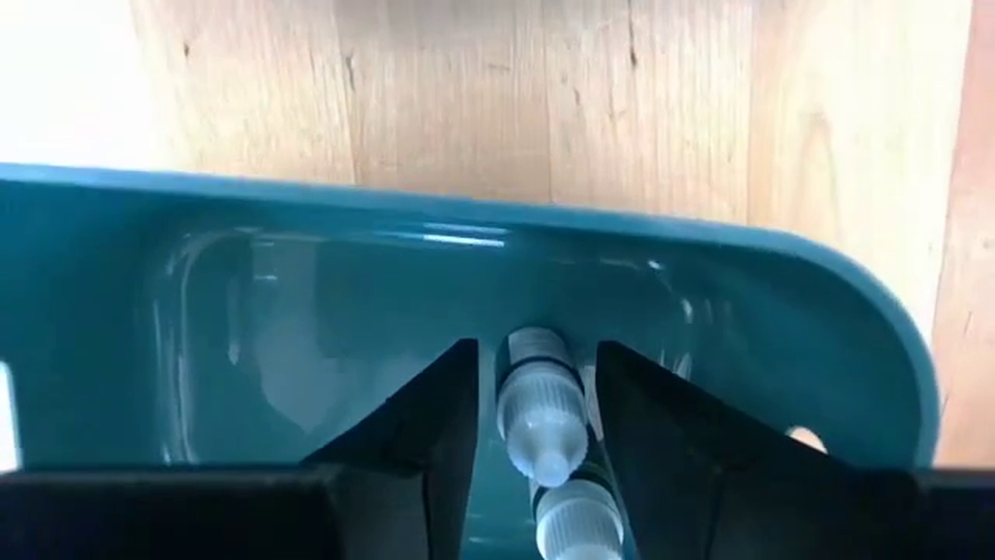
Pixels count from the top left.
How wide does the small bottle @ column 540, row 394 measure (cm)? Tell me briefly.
roughly 1.7 centimetres
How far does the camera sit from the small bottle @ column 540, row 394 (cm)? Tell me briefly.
Estimated at 9.5 centimetres.
